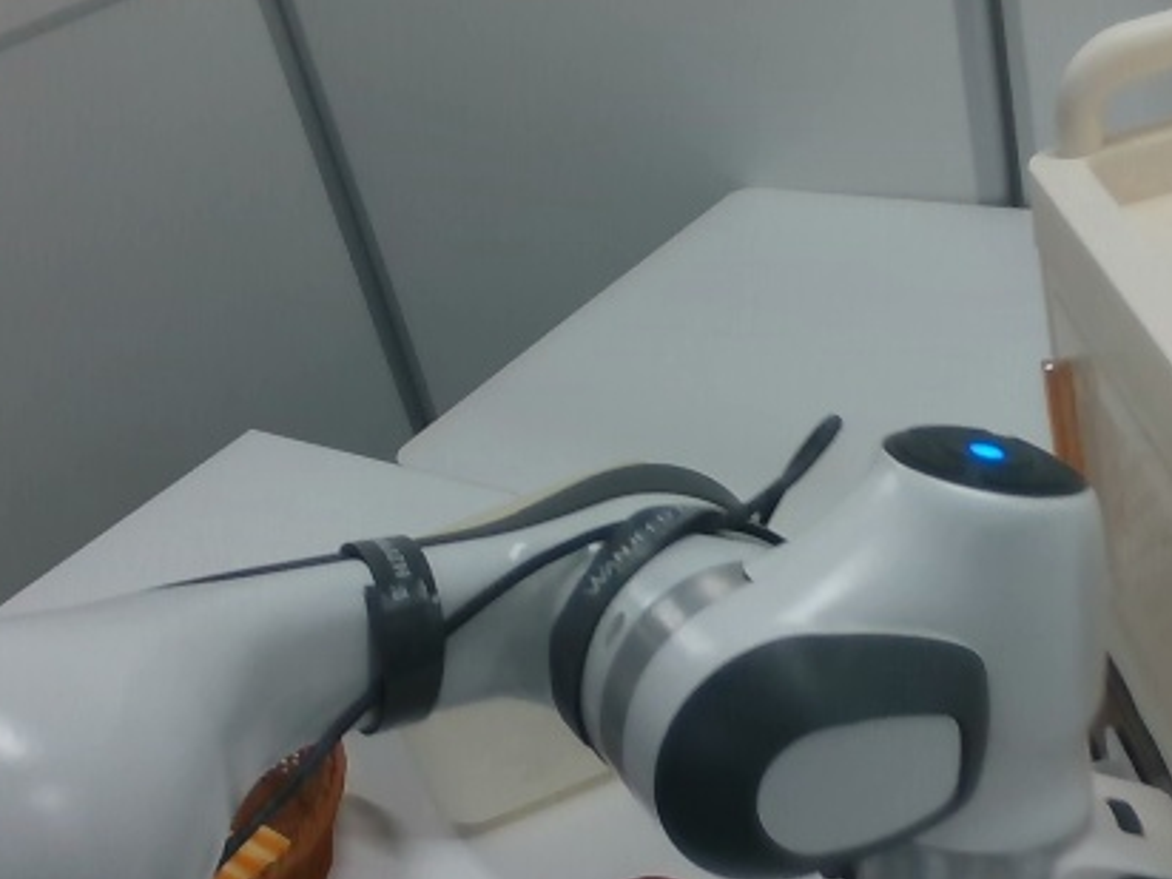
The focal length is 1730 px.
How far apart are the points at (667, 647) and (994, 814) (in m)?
0.13
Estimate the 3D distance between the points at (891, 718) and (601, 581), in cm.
11.6
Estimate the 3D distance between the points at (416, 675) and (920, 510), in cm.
18.2
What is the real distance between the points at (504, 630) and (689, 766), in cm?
11.3
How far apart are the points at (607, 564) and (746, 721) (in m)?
0.10
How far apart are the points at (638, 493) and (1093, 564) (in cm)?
16.2
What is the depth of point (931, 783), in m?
0.54
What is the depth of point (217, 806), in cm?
48.0
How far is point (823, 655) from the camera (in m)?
0.53
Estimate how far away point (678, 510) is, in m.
0.61
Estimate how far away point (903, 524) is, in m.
0.55
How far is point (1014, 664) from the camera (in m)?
0.56
